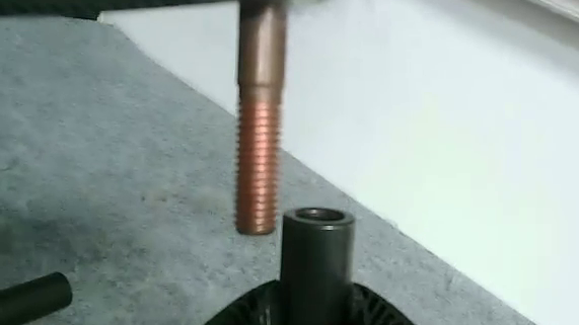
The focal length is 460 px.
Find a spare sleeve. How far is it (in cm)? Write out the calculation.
Location: (30, 302)
Endpoints: (24, 282), (39, 318)
Span in the image = √((39 − 24)² + (318 − 282)²) = 39 px
Physical span ≈ 1.8 cm
Distance from the camera = focal length × physical span ÷ span in the image = 460 × 1.8 ÷ 39 = 21.2 cm
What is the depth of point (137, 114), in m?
0.436
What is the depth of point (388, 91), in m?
0.452
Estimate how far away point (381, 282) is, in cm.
36.6
